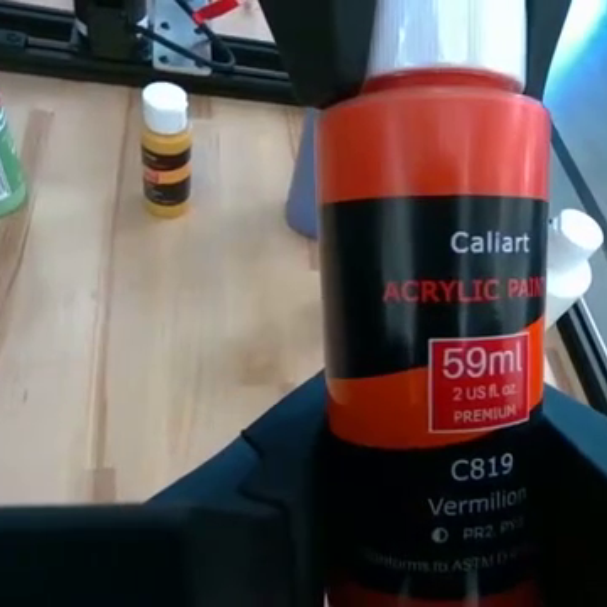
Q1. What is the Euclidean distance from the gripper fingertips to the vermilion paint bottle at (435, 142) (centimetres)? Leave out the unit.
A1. 5.7

